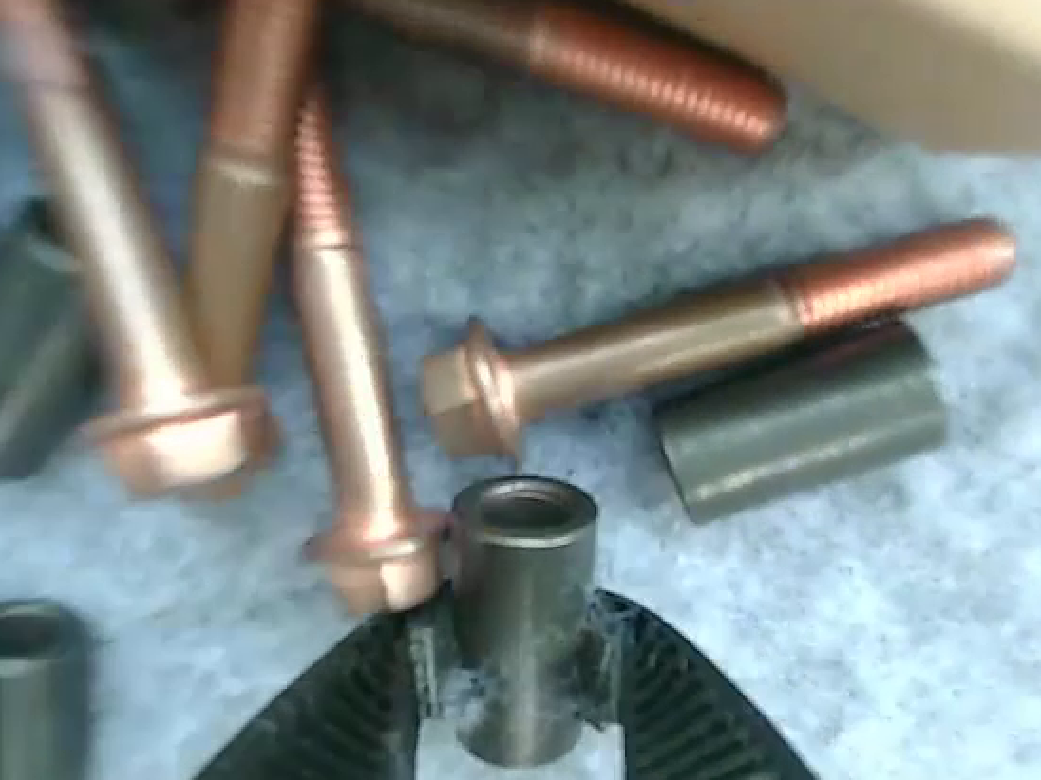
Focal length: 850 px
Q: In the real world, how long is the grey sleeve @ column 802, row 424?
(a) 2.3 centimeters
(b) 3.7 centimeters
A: (b)
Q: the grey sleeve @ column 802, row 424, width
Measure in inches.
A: 0.7 inches
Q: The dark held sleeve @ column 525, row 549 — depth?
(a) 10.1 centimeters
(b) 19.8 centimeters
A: (a)
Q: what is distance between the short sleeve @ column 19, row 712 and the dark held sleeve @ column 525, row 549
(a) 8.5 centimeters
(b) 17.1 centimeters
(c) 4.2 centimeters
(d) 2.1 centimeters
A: (a)
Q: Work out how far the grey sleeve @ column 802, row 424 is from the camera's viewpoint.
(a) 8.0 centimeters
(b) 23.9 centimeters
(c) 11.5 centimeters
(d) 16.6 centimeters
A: (c)
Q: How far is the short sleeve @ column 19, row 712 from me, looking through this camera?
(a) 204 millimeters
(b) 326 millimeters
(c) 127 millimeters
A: (c)
